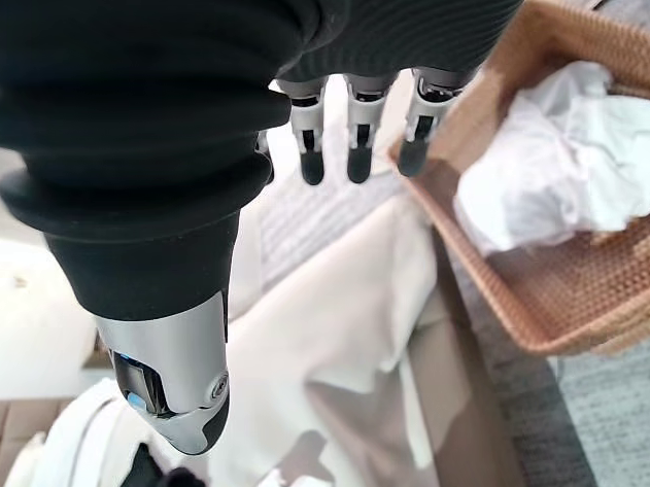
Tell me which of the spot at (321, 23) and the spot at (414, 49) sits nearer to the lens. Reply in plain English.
Out of the spot at (321, 23) and the spot at (414, 49), closest to the camera is the spot at (321, 23).
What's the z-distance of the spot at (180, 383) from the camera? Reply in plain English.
From the lens, the spot at (180, 383) is about 7.1 cm away.
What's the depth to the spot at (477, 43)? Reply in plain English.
Seen from the camera, the spot at (477, 43) lies at a depth of 10.0 cm.
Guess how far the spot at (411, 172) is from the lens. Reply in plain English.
The spot at (411, 172) has a depth from the camera of 17.9 cm.
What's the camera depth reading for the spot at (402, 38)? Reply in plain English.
The estimated depth of the spot at (402, 38) from the camera is 9.4 cm.
